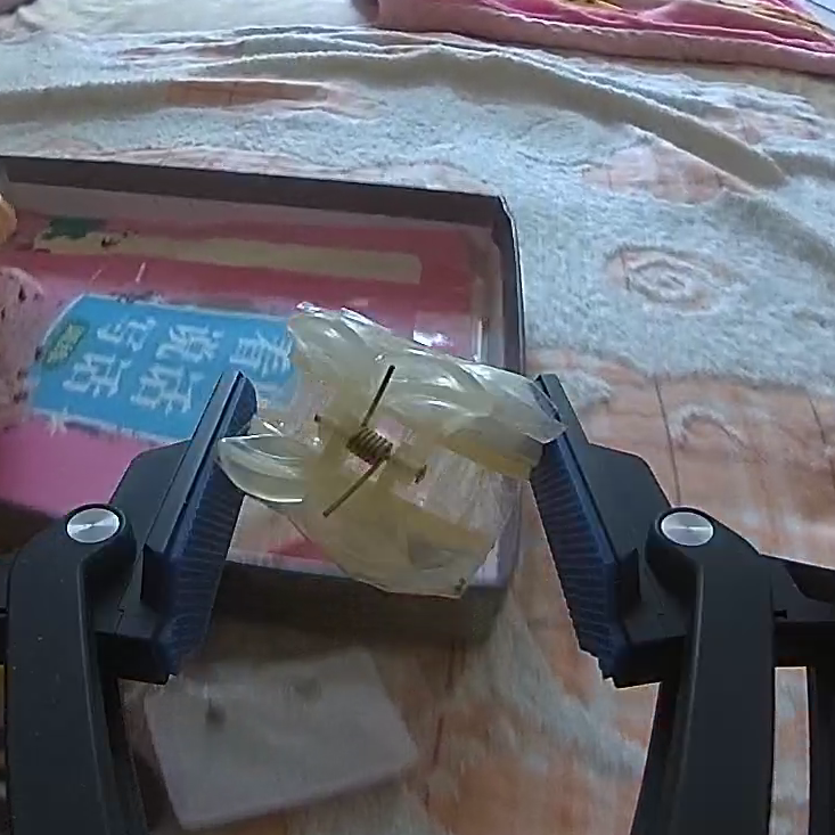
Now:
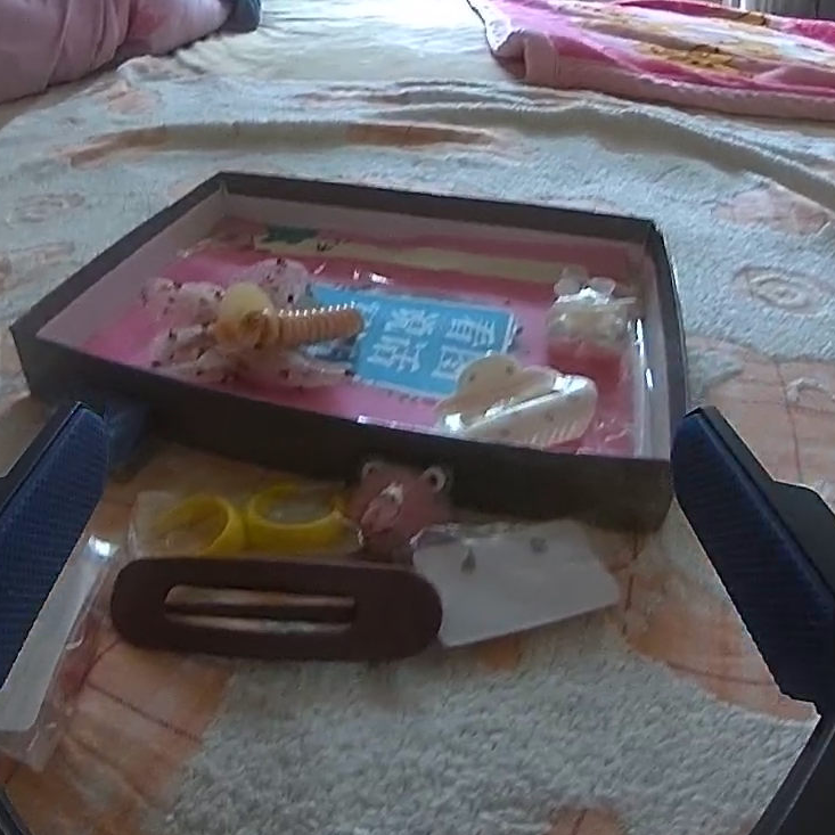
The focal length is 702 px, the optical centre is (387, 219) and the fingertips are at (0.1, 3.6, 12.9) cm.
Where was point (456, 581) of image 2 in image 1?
[197, 742]
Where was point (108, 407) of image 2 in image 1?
out of view
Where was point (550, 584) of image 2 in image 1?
[321, 746]
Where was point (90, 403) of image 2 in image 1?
out of view
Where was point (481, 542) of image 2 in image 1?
[223, 692]
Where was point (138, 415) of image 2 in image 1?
out of view
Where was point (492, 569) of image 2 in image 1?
[241, 727]
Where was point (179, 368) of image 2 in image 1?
out of view
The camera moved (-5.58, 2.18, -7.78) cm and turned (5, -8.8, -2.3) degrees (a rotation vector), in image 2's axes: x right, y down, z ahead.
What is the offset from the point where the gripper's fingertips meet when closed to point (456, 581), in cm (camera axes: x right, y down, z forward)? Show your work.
In image 1: (197, 742)
Lens distortion: too large to triangulate
Estimated depth: about 20.5 cm
Right of the camera: about 2.2 cm
Down from the camera: about 11.7 cm
From the fingertips = (right, down, depth) - fingertips = (2.2, 11.7, 20.5) - (0.1, 3.6, 12.9) = (2.1, 8.1, 7.6) cm
Between the fingers? no
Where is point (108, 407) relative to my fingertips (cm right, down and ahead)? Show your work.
In image 1: out of view, so can't triangulate
Estimated depth: about 27.2 cm
Right of the camera: about -11.8 cm
Down from the camera: about 7.9 cm
From the fingertips = (right, down, depth) - fingertips = (-11.8, 7.9, 27.2) - (0.1, 3.6, 12.9) = (-11.9, 4.3, 14.3) cm
Between the fingers? no
